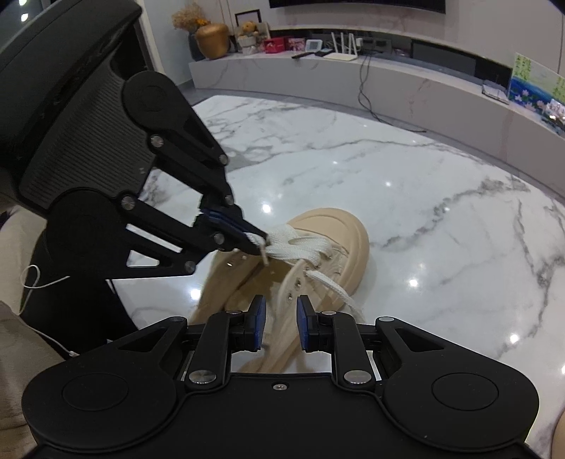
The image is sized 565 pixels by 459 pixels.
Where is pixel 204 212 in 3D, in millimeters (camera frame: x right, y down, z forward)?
(-47, -16, 161)

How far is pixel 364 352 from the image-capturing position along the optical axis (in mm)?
70

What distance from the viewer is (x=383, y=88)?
4.017ft

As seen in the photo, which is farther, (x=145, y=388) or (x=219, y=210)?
(x=219, y=210)

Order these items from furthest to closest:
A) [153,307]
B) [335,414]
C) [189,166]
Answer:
[153,307] → [189,166] → [335,414]

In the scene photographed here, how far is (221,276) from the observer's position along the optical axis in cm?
22.1

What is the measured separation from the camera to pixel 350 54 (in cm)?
132.0

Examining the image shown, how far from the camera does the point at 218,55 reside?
1879 mm

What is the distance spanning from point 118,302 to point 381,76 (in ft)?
4.986

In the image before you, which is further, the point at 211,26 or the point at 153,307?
the point at 211,26

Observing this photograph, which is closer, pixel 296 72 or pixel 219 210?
pixel 219 210

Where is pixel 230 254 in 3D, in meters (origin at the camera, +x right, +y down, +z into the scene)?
(-0.042, 0.014, 0.222)

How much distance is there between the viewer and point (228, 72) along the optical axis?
1891 mm

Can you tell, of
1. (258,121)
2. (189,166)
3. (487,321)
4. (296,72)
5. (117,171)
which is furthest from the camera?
(296,72)

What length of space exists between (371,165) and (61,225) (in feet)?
1.374

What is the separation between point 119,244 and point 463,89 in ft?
4.825

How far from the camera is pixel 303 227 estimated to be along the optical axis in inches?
10.27

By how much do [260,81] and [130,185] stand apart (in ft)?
6.624

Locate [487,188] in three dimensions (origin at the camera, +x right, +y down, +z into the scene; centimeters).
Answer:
(34.9, -8.4, 34.0)

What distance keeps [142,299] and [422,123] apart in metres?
1.505

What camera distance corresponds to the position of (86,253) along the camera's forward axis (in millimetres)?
95

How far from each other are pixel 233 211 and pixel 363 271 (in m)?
0.146

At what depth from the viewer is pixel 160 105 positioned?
0.415ft
